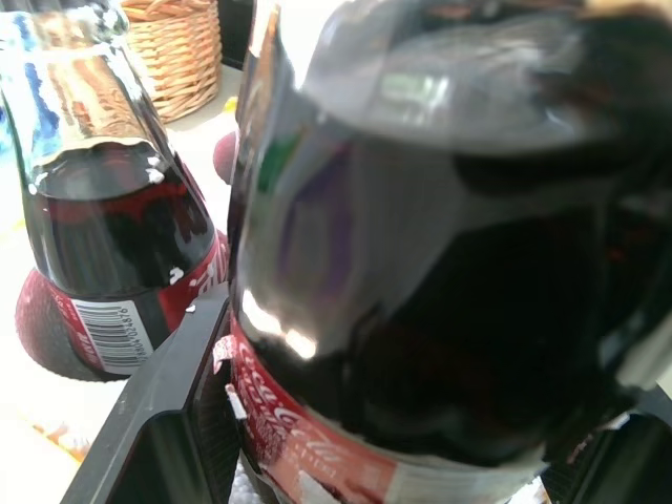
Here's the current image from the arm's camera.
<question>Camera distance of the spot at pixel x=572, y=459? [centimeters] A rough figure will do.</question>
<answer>Close to 7 centimeters.</answer>
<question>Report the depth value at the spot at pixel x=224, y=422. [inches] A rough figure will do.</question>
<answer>Roughly 3 inches.</answer>
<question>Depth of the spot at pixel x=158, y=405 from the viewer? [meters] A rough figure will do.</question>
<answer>0.06 meters or so.</answer>
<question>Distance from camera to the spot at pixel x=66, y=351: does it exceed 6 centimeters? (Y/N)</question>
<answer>Y.</answer>
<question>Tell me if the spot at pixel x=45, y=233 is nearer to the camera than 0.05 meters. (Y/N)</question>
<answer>N.</answer>
